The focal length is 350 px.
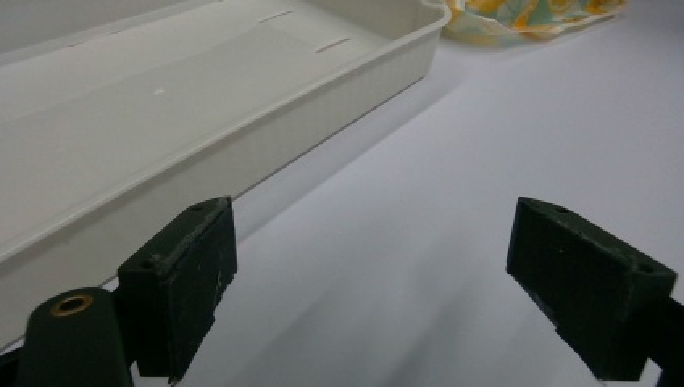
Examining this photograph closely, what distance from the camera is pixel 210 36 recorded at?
10.02 inches

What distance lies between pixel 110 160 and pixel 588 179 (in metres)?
0.246

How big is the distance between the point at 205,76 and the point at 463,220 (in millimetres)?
179

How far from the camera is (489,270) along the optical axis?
0.147 metres

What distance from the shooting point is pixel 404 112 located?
21.2 cm

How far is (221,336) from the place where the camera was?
0.413 feet

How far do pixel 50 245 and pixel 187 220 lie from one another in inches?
2.47

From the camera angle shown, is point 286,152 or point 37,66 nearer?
point 286,152

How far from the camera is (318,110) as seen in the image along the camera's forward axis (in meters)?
0.171

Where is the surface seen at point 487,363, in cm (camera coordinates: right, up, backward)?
(5.2, -6.1, -12.3)

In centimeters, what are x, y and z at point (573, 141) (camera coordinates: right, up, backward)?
(13.6, 3.0, -20.2)

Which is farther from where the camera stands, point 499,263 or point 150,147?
point 150,147

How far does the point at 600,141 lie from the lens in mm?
203

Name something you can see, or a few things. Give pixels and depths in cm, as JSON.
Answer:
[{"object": "white tray", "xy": [200, 121], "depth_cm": 19.6}]

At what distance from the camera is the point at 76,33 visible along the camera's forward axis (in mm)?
238

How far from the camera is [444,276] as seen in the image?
14.4 centimetres

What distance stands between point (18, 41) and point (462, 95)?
28.4 cm

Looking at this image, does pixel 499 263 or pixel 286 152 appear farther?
pixel 286 152
